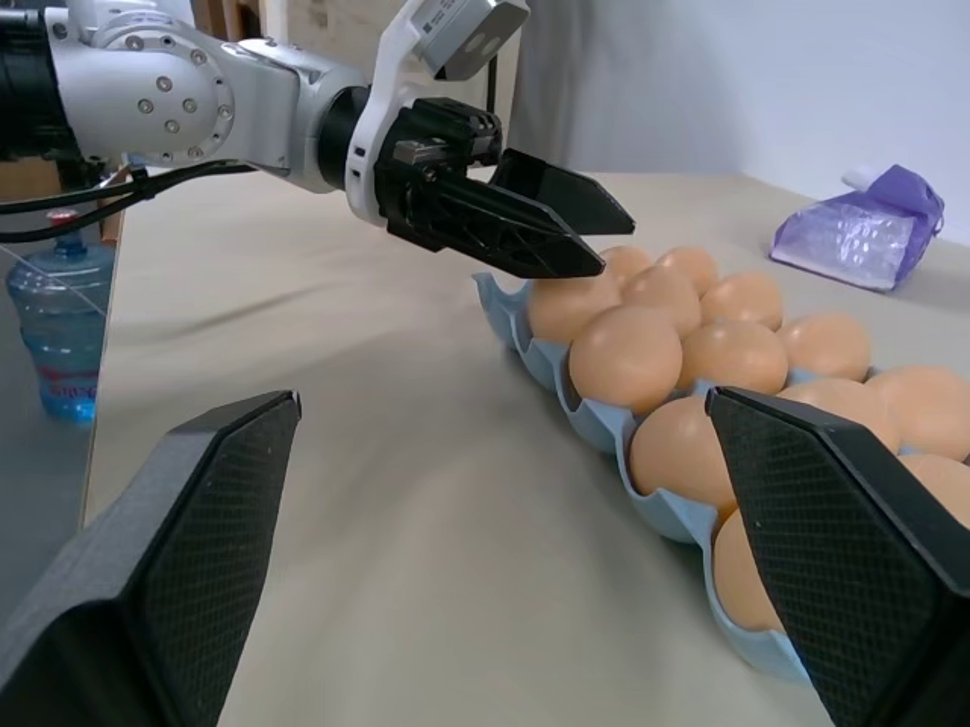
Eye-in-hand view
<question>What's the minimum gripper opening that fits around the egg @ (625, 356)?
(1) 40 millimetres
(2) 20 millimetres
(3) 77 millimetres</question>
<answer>1</answer>
